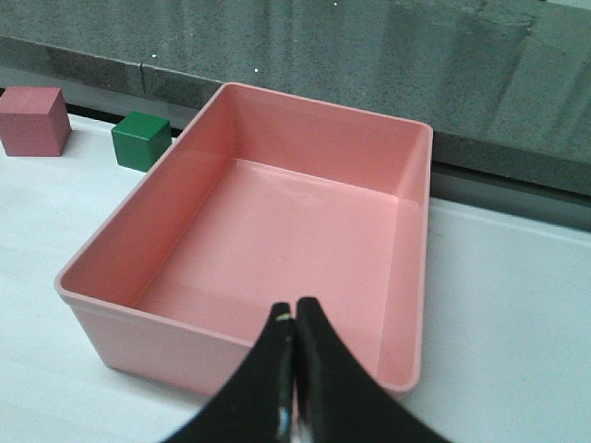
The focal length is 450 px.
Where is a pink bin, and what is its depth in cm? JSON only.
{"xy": [138, 317], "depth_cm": 28.7}
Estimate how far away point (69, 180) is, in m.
0.525
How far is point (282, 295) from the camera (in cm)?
42.9
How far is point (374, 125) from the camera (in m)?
0.509
